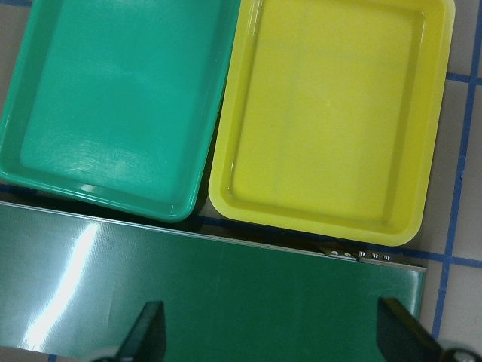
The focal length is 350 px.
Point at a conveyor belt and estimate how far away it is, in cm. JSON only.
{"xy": [64, 264], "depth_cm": 37.8}
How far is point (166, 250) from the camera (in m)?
0.380
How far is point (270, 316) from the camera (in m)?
0.381
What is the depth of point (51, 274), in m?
0.377
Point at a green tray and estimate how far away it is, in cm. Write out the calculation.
Position in the image: (99, 144)
Endpoints: (16, 64), (217, 114)
Apparent span = √((217 − 16)² + (114 − 64)²) = 207 px
Actual span ≈ 25.0 cm
Depth = focal length × actual span ÷ apparent span = 350 × 25.0 ÷ 207 = 42.3 cm
